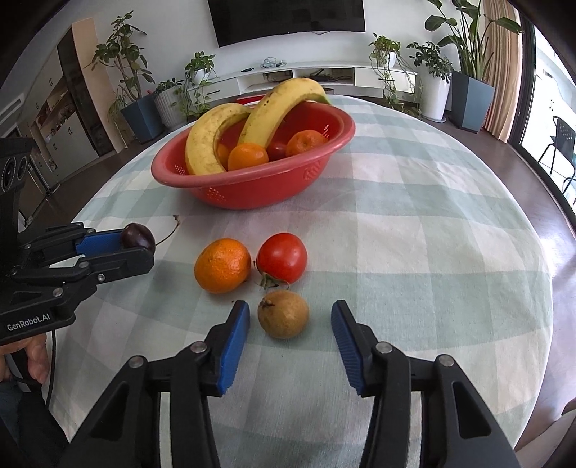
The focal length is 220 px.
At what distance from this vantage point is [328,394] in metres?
0.096

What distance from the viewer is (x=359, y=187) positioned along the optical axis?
189 millimetres

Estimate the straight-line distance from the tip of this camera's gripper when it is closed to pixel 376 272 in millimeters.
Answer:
60

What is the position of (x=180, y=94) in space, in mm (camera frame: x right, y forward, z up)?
(-1036, 1525, 1484)

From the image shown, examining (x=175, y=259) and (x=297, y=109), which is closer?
(x=175, y=259)

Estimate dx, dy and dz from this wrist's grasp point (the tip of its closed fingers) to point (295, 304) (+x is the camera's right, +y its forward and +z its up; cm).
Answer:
(0.2, -2.2, 0.9)

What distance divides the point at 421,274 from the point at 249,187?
0.433 ft

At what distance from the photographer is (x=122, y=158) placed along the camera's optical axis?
1.823 m

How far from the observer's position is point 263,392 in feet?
0.330

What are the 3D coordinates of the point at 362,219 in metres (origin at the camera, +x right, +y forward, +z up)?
(0.057, 0.165, 0.023)

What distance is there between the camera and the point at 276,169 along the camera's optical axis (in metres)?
0.122

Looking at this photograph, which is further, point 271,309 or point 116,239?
point 116,239

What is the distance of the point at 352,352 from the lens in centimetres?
7.7

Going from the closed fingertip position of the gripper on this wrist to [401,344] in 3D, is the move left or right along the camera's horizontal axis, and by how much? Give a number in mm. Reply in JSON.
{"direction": "right", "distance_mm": 63}

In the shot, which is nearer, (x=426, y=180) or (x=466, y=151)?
(x=426, y=180)

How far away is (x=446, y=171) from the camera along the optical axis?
0.641 ft

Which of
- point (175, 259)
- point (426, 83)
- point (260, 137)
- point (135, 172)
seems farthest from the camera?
point (426, 83)

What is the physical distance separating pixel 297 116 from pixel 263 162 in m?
0.105

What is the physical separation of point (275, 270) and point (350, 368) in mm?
68

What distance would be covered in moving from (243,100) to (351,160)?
2.020m

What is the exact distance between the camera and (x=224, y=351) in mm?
74

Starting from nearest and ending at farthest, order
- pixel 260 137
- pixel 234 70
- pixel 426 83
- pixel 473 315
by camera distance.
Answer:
pixel 473 315, pixel 260 137, pixel 426 83, pixel 234 70

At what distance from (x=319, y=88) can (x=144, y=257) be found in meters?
0.251

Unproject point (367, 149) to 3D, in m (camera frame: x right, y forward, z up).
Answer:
(0.093, 0.232, 0.119)

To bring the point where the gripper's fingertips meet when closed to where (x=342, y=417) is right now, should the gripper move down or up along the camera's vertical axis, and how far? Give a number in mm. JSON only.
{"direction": "down", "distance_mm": 49}

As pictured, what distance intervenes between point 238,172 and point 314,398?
0.434ft

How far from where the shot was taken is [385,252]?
0.144m
